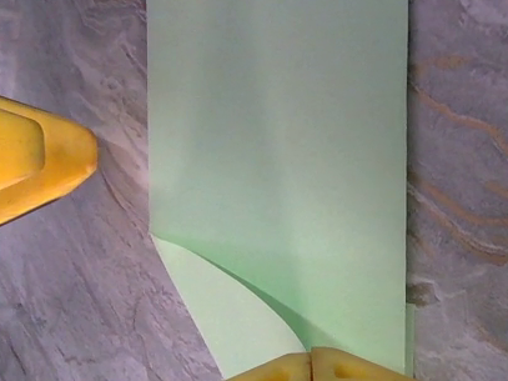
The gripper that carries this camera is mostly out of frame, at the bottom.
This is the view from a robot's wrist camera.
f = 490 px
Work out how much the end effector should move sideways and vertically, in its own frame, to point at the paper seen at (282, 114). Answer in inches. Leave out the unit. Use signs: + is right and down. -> [-0.3, -1.3]
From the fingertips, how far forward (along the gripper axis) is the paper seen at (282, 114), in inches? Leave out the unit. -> 2.4
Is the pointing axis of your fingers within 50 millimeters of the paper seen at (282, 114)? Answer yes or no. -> yes
